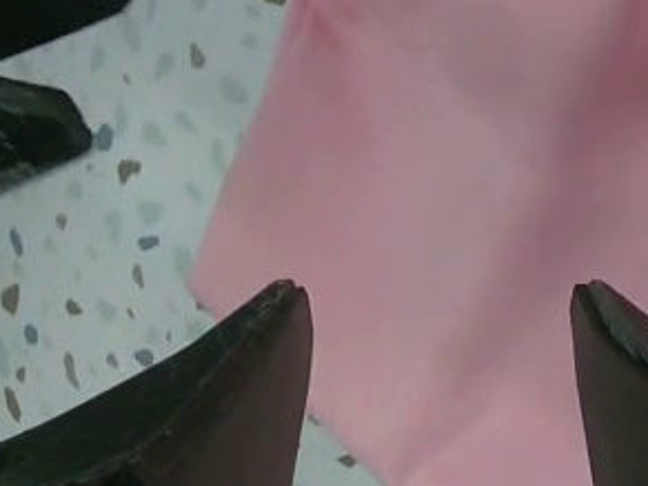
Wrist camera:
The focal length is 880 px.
how far away is point (x=569, y=129) from the camera in this shot
In centimeters, please. Reply in plain English.
Answer:
Maybe 20.6 centimetres.
Q: distance between point (x=69, y=116) and point (x=300, y=356) (centimeters)? Reply in plain English.
Answer:
They're about 5.7 centimetres apart.
Which of point (x=400, y=331) or point (x=214, y=449) is the shorter distance from the camera? Reply in plain English.
Answer:
The nearer one is point (x=214, y=449).
Does point (x=269, y=205) or point (x=300, y=356) sit farther from the camera? Reply in plain English.
Answer:
The more distant is point (x=269, y=205).
Tell me how far into the scene point (x=69, y=116) sits, measured from the camera. In centimeters, please. Reply in plain English.
Answer:
The camera is 15.4 centimetres from point (x=69, y=116).
